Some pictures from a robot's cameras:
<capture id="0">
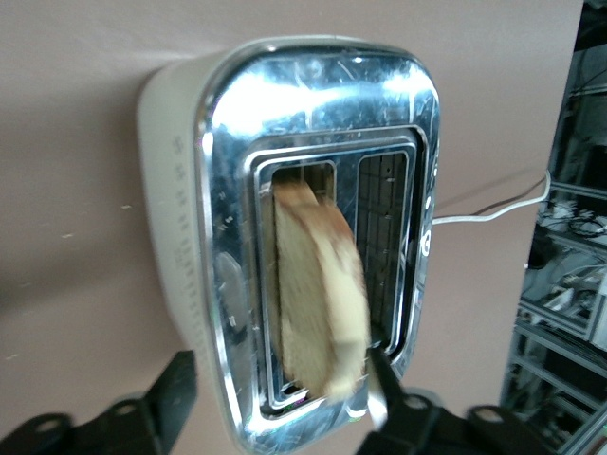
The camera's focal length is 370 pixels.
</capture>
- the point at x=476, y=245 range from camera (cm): 61.1
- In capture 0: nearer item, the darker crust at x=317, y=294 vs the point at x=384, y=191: darker crust at x=317, y=294
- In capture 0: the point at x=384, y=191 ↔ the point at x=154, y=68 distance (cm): 20.6
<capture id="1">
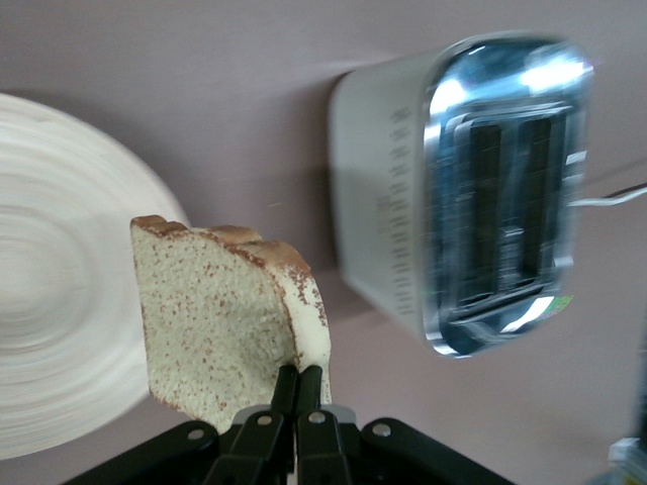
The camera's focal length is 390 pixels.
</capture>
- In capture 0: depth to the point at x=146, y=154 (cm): 26.6
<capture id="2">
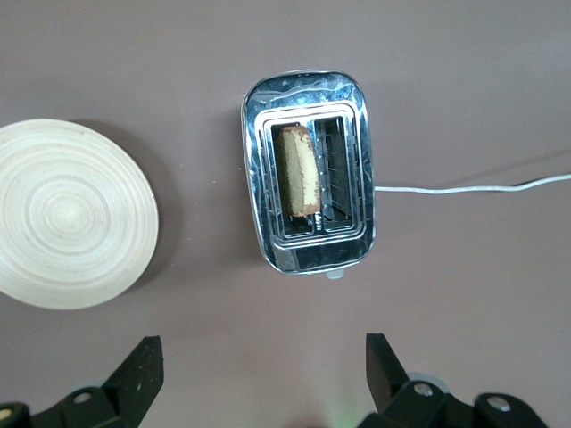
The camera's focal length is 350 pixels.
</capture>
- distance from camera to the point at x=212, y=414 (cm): 67.2
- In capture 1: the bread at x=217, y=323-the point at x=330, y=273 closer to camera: bread at x=217, y=323
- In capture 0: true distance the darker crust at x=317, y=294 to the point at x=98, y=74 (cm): 23.9
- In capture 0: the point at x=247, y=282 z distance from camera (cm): 18.2
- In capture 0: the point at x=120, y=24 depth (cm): 26.8
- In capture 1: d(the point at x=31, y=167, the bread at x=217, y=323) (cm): 23.8
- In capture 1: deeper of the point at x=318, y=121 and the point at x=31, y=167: point at x=318, y=121
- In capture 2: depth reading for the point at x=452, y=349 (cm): 70.1
